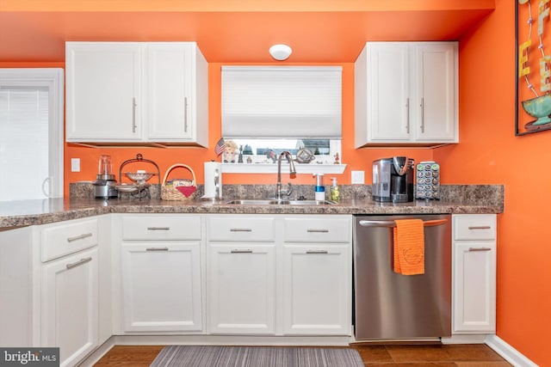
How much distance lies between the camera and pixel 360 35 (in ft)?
7.09

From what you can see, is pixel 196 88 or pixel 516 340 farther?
pixel 196 88

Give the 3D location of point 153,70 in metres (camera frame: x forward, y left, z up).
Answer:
(2.25, 0.92, 0.86)

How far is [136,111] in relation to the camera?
2258 mm

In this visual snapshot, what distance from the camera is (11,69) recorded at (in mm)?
2613

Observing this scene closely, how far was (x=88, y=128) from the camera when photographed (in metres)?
2.25

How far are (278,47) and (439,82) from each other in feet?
4.09

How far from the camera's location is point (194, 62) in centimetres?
226

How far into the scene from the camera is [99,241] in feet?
5.87

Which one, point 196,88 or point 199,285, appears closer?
point 199,285

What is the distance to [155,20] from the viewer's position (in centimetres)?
197

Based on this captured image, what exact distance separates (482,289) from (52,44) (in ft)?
11.6

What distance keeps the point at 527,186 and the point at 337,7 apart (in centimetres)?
153

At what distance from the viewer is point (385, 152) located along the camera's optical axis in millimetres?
2648

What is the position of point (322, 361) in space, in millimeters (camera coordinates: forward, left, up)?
(1764, -278, -1054)

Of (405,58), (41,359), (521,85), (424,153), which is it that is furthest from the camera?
(424,153)

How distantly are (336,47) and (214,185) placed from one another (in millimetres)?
1455

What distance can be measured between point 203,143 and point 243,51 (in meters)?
0.82

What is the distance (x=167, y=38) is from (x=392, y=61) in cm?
169

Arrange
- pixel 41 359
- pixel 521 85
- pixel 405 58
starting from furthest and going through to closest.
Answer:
pixel 405 58, pixel 521 85, pixel 41 359

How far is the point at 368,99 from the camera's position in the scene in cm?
227

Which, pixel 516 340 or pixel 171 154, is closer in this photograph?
pixel 516 340

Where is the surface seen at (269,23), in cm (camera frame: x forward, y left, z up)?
(200, 4, 108)
